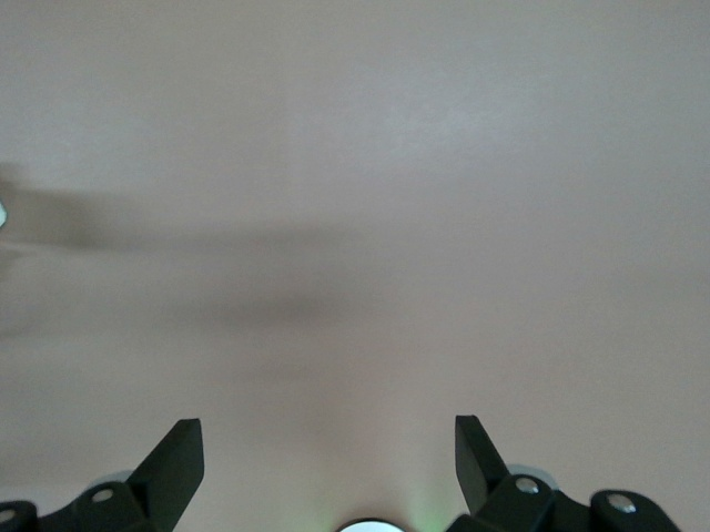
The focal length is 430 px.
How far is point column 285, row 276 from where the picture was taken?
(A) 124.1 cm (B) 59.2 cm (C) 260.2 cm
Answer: B
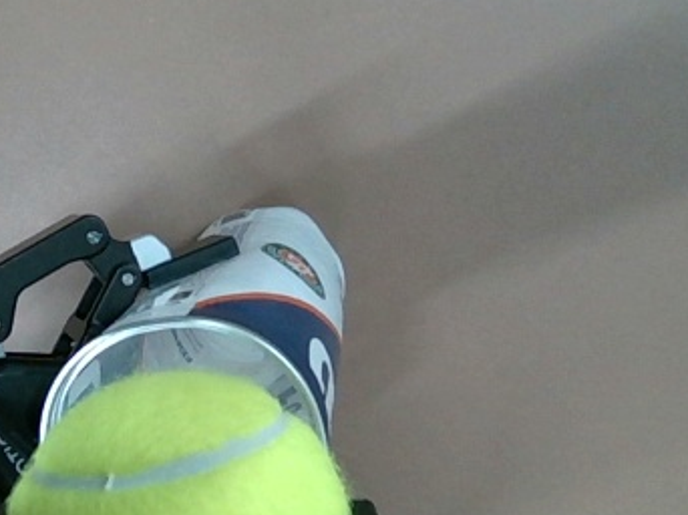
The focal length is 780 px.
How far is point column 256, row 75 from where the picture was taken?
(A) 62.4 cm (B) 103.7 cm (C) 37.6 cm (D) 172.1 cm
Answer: C
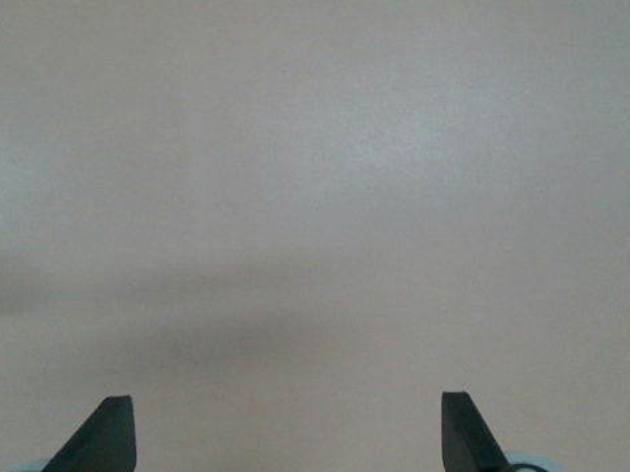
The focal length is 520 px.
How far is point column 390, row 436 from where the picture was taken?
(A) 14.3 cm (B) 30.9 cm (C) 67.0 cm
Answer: C
